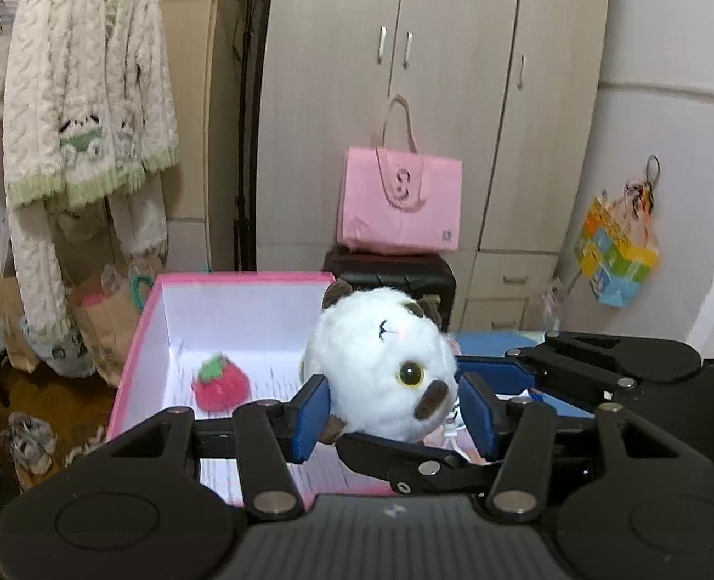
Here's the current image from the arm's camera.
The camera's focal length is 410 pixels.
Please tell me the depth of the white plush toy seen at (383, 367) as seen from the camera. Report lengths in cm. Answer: Around 14.4 cm
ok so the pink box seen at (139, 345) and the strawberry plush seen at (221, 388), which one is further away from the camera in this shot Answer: The strawberry plush
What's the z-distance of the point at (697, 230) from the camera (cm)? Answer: Around 71.4 cm
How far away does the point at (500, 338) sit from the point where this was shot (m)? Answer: Around 0.582 m
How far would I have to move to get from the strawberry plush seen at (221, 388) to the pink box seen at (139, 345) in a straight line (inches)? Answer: Around 3.8 in
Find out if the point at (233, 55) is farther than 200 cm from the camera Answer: No
